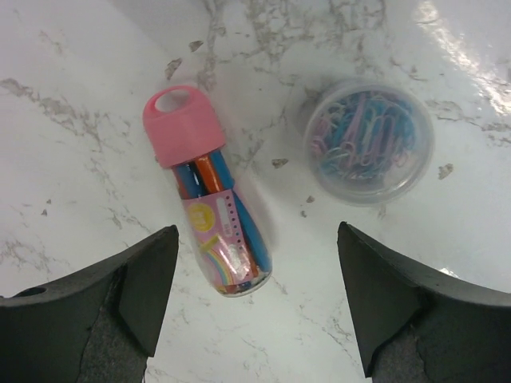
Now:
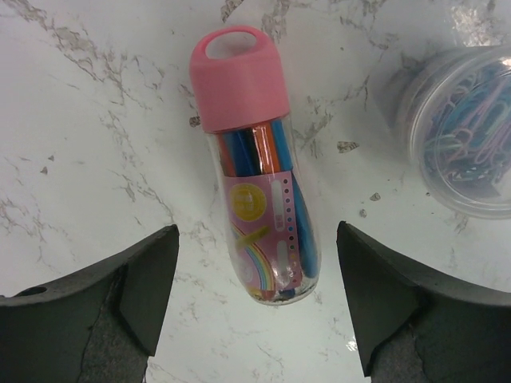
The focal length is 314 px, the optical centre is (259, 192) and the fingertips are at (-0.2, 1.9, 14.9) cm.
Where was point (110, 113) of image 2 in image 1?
[92, 160]
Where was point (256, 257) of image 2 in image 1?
[215, 259]
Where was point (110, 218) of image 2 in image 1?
[103, 245]
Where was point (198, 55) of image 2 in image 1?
[148, 111]
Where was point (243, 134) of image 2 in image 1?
[190, 165]
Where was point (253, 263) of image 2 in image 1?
[213, 265]
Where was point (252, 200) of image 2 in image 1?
[203, 215]
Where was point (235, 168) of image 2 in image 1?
[188, 192]
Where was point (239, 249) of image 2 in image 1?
[202, 255]
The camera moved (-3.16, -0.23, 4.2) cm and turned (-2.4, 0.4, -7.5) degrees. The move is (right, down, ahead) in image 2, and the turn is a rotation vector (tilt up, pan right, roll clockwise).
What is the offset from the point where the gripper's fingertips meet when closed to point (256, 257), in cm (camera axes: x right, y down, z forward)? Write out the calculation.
Match in image 1: (215, 259)
Lens distortion: small
Corrected for the turn = (215, 259) rotated by (2.4, -0.4, 7.5) degrees = (206, 239)
Disparity in x = 206 - 256 = -50 px
Pixels from centre = 206 - 259 = -53 px
Depth = (focal length × move right - pixels from centre × move ahead) / disparity = (314 × (-3.16) - (-53) × 4.2) / (-50) = (-992.24 - (-222.6)) / (-50) = -769.64 / (-50) = 15.4 cm
Right of the camera = (x - centre x) × depth / focal length = (256 - 259) × 15.4 / 314 = -0.1 cm
Down from the camera = (y - centre y) × depth / focal length = (257 - 192) × 15.4 / 314 = 3.2 cm
Offset = (right, down, depth) - fingertips = (-0.1, 3.2, 15.4) - (-0.2, 1.9, 14.9) = (0.1, 1.3, 0.5) cm
Would the fingertips close on that exact spot? maybe
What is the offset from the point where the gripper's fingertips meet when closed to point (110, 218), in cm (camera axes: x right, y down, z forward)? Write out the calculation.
Match in image 1: (103, 245)
Lens distortion: small
Corrected for the turn = (103, 245) rotated by (2.4, -0.4, 7.5) degrees = (96, 211)
Disparity in x = 96 - 110 = -14 px
Pixels from centre = 96 - 259 = -163 px
Depth = (focal length × move right - pixels from centre × move ahead) / disparity = (314 × (-3.16) - (-163) × 4.2) / (-14) = (-992.24 - (-684.6)) / (-14) = -307.64 / (-14) = 22.0 cm
Right of the camera = (x - centre x) × depth / focal length = (110 - 259) × 22.0 / 314 = -10.4 cm
Down from the camera = (y - centre y) × depth / focal length = (218 - 192) × 22.0 / 314 = 1.8 cm
Offset = (right, down, depth) - fingertips = (-10.4, 1.8, 22.0) - (-0.2, 1.9, 14.9) = (-10.2, -0.1, 7.1) cm
Would the fingertips close on that exact spot? no
